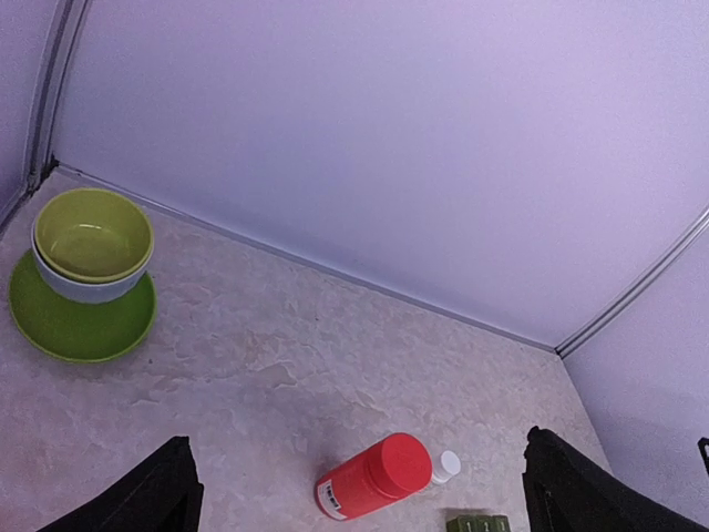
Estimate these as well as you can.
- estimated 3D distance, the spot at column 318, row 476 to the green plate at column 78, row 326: 10 inches
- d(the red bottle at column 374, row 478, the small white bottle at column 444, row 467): 5 inches
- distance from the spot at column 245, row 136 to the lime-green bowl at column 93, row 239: 9 inches
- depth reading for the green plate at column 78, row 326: 11 inches
